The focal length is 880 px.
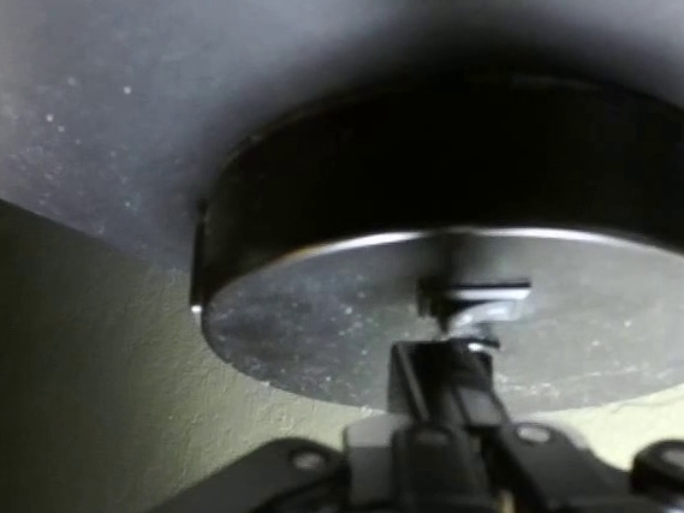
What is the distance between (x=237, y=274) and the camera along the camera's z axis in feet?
0.56

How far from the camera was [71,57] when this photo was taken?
0.16m

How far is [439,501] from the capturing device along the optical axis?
0.10m

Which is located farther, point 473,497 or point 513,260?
point 513,260

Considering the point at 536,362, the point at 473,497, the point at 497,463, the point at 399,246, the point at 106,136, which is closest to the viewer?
the point at 473,497

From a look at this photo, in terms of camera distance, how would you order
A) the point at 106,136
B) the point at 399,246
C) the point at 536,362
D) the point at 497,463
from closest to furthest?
the point at 497,463 < the point at 399,246 < the point at 106,136 < the point at 536,362

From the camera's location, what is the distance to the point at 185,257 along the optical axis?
236mm

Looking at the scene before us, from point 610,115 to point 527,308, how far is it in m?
0.04

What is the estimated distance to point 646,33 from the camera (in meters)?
0.15

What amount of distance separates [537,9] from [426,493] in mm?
81

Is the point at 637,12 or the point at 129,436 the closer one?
the point at 637,12

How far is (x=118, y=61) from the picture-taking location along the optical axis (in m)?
0.16

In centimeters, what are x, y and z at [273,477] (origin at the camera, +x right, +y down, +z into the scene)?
(-0.9, 2.9, 11.3)

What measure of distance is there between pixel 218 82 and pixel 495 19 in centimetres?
5.0

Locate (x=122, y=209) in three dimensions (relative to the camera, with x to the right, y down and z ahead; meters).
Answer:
(-0.053, -0.011, 0.210)

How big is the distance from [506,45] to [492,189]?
0.95 inches

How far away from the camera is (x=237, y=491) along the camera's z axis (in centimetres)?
11.0

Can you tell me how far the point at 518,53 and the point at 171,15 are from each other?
0.193ft

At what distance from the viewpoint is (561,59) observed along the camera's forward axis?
0.16 m

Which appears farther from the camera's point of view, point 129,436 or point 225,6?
point 129,436

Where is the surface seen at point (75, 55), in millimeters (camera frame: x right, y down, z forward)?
(-48, -36, 156)

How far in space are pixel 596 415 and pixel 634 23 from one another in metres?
0.26

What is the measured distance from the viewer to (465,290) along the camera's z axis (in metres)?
0.17
